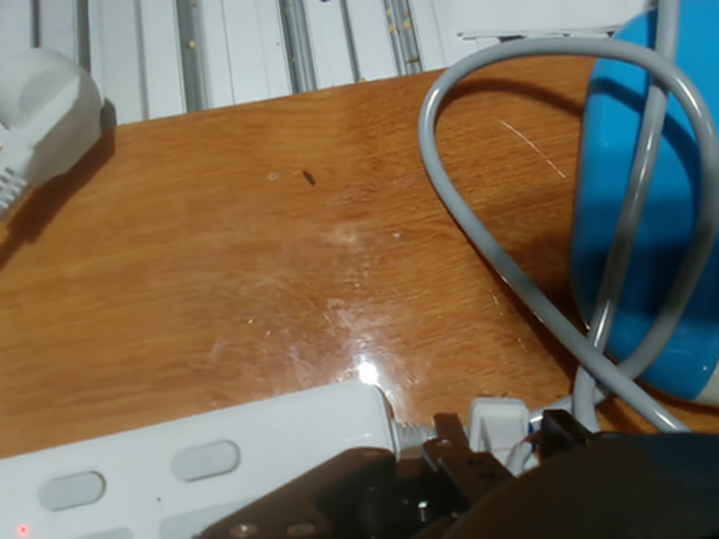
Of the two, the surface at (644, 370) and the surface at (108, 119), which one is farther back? The surface at (108, 119)
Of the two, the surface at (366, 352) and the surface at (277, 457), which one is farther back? The surface at (366, 352)
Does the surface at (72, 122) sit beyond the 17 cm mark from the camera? Yes
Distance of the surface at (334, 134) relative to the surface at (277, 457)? 13.3 cm
